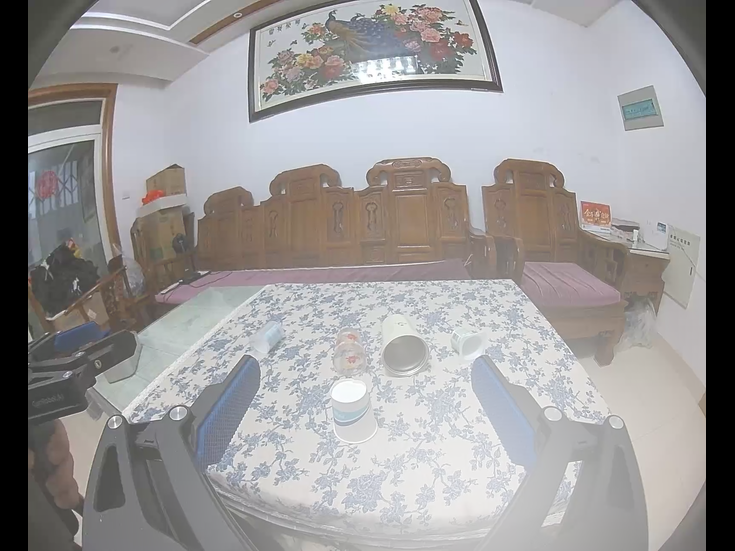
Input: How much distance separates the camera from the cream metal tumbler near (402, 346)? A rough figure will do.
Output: 51 cm
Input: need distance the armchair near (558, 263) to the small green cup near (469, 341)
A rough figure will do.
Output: 129 cm
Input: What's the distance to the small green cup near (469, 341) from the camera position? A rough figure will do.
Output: 49 cm
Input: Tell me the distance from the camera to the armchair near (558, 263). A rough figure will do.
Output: 128 cm
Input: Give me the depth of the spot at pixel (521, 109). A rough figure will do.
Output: 119 cm
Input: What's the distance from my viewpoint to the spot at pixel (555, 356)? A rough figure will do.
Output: 45 cm
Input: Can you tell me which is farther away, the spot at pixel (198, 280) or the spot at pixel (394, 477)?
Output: the spot at pixel (198, 280)
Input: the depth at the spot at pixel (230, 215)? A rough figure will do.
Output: 182 cm
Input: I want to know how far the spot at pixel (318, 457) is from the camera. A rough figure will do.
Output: 32 cm
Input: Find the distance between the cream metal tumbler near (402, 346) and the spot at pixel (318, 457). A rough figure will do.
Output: 27 cm
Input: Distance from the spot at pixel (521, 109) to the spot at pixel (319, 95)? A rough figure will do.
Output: 137 cm
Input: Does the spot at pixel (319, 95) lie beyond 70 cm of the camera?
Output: yep
